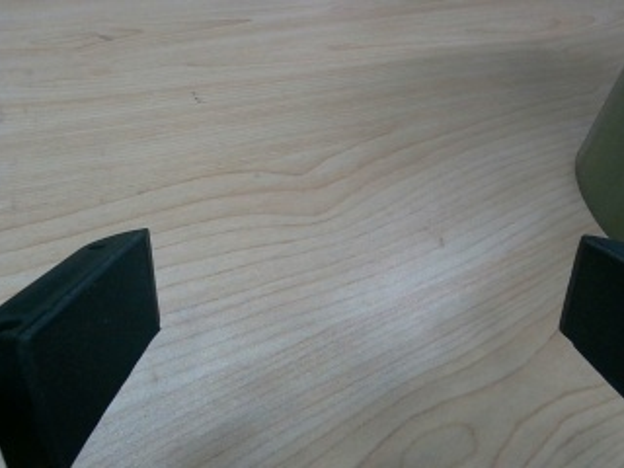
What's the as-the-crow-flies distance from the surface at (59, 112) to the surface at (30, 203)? About 63 mm.
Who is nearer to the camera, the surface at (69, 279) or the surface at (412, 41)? The surface at (69, 279).
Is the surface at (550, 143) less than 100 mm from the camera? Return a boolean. False
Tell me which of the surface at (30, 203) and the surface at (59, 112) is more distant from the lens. The surface at (59, 112).
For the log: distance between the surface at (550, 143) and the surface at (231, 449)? About 213 mm.
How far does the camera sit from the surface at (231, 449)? About 113 mm.
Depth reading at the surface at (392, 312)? About 145 mm.
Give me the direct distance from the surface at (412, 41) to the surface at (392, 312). About 222 mm.
